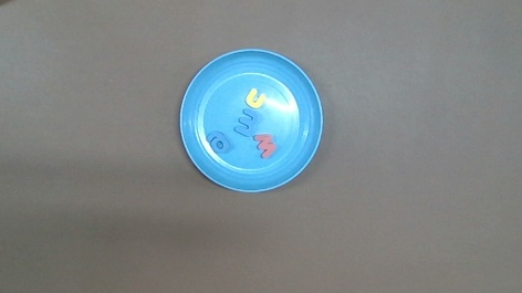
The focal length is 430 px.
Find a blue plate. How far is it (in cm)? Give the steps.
Location: (251, 107)
Edge pixels: (180, 120), (322, 120)
Size in pixels = 322 - 180 = 142 px
Actual size ≈ 19.6 cm
Depth = focal length * actual size / size in pixels = 430 * 19.6 / 142 = 59.4 cm
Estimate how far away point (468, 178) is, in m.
0.62
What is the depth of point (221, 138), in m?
0.61
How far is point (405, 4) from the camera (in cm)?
59.5
